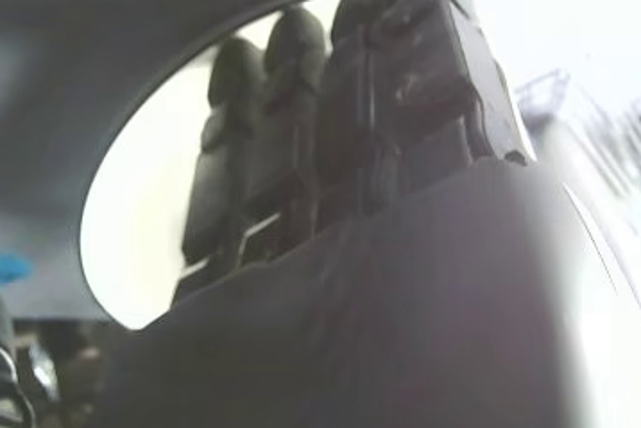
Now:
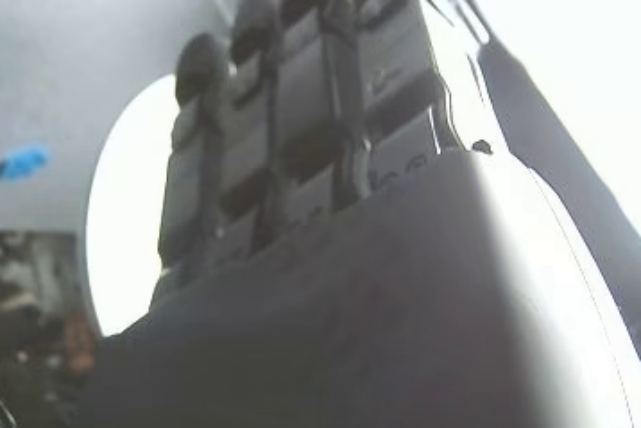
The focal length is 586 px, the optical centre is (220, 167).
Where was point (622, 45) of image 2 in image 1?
out of view
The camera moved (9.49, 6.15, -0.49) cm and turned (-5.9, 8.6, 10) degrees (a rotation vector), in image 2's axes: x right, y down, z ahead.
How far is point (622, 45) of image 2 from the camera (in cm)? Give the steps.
Match in image 1: out of view, so can't triangulate
Depth ≈ 46.4 cm
